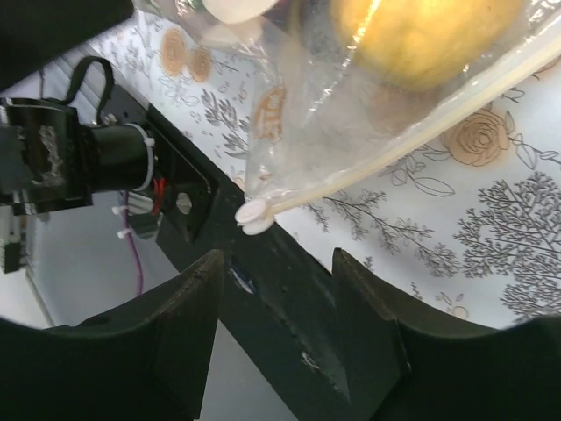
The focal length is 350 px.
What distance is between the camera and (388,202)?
0.20m

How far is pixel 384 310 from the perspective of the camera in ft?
0.28

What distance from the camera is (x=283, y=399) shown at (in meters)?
0.28

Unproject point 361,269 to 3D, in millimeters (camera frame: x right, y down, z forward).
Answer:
(28, 19, 118)

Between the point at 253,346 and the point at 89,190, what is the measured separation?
0.613 feet

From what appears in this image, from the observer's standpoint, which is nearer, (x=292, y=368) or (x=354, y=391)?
(x=354, y=391)

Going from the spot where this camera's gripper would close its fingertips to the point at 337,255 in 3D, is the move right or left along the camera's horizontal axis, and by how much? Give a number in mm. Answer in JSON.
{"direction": "right", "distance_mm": 24}

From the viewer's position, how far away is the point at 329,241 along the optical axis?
0.23 meters

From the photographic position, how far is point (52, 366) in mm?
43

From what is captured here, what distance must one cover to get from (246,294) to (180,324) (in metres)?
0.21

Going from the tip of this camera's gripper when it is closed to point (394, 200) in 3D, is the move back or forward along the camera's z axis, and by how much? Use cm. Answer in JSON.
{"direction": "forward", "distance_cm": 4.4}

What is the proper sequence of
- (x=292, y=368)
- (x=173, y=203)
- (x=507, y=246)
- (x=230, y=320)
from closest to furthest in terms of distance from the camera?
(x=507, y=246) < (x=292, y=368) < (x=230, y=320) < (x=173, y=203)

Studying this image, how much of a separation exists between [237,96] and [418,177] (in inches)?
5.80

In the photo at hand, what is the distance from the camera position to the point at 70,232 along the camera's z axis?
53.4cm

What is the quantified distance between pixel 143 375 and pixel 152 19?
0.34 metres

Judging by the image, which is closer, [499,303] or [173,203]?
[499,303]

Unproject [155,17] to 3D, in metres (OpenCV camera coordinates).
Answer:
(-0.113, -0.178, 0.308)

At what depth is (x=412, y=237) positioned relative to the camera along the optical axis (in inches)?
7.47

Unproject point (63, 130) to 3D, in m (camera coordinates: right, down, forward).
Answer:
(-0.159, -0.062, 0.250)

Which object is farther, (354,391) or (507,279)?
(507,279)

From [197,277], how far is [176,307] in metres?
0.02

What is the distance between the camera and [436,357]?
4.9 cm

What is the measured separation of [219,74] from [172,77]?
0.06 m

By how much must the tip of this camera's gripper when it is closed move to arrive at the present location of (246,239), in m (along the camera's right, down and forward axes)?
(-0.026, 0.001, 0.129)

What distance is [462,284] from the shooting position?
17.7 centimetres

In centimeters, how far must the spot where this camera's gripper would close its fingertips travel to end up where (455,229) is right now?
9.5

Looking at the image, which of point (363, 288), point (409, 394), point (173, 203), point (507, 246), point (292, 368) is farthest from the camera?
point (173, 203)
